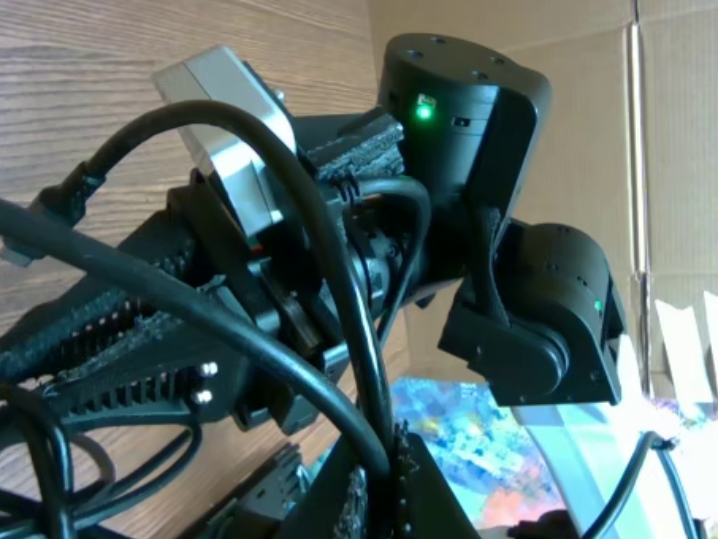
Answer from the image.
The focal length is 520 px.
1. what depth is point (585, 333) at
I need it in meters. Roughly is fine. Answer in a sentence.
I'd say 0.21 m.
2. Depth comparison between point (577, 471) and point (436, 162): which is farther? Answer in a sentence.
Point (577, 471) is the farther one.
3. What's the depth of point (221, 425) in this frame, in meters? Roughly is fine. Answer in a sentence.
The depth is 0.61 m.
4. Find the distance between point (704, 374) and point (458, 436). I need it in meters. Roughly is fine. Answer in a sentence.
It comes to 0.48 m.
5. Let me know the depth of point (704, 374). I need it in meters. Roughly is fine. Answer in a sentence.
I'd estimate 0.80 m.
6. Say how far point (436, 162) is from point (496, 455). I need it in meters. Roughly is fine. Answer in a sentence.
It's about 0.96 m.
